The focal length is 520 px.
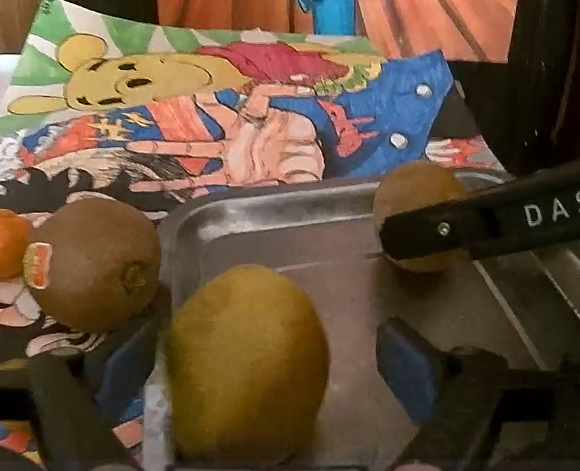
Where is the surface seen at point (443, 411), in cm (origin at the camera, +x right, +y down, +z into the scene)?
(2.5, 2.9, 7.8)

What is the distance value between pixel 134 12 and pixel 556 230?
2.367 ft

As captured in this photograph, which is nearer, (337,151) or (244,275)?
(244,275)

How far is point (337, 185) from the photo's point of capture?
0.28 meters

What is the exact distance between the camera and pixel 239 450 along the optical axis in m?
0.14

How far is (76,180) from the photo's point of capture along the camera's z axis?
12.14 inches

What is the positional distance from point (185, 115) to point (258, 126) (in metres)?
0.05

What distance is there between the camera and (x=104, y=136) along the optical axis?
0.33 metres

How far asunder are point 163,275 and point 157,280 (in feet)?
0.08

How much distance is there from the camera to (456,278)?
23.7 cm

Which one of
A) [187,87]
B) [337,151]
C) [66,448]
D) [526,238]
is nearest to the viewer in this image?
[66,448]

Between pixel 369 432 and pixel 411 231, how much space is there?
7.3 centimetres

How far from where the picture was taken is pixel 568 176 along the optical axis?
127 millimetres

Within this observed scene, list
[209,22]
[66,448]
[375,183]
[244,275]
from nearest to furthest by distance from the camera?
[66,448] < [244,275] < [375,183] < [209,22]

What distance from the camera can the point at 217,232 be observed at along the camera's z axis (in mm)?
263

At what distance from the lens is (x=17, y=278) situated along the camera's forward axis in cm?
23.0

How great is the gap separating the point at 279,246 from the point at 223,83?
23.9 cm

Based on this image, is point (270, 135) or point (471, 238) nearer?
point (471, 238)

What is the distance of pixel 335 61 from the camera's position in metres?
0.50

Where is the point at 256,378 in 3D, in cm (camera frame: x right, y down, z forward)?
(-0.9, 3.9, 13.9)

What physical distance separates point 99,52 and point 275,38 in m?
0.19

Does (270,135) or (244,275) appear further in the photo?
(270,135)

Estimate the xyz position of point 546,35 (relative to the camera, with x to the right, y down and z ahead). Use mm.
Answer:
(467, -351, 802)
